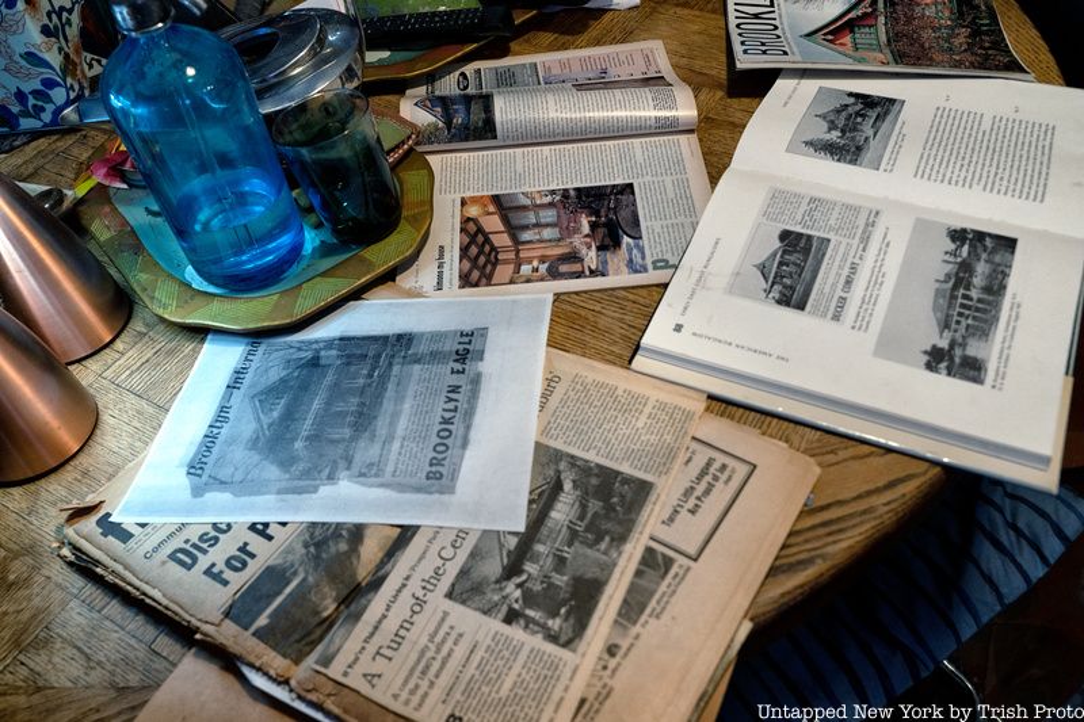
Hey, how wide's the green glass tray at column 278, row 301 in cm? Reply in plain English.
It measures about 22.5 centimeters.
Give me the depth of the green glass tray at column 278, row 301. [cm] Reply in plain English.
The camera is 75.0 centimeters from the green glass tray at column 278, row 301.
